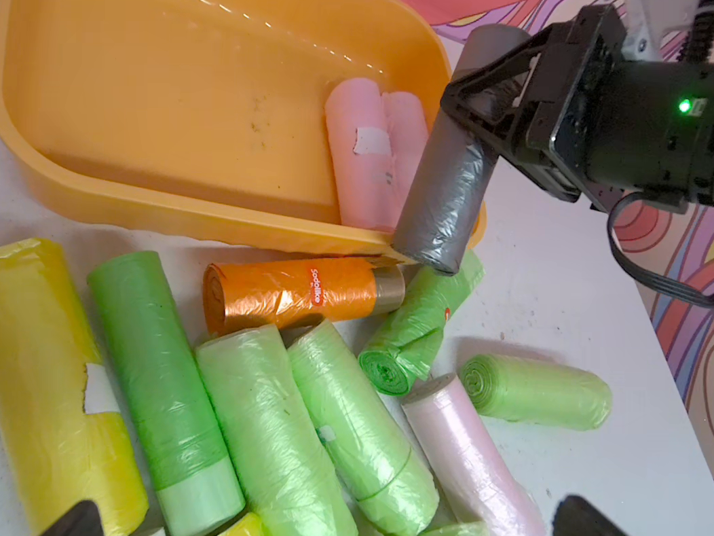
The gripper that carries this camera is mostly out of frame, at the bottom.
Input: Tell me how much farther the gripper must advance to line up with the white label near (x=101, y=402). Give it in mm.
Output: That'd be 108 millimetres.
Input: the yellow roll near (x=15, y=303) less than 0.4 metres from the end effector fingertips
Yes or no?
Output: yes
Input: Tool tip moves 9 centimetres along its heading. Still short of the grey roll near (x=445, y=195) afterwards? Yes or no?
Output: yes
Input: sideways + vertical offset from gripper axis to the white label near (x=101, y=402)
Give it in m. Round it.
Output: Shift 0.11 metres left and 0.07 metres down.
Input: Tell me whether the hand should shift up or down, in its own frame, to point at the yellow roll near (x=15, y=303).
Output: Move the gripper down.
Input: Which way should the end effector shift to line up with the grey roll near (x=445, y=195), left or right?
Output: right
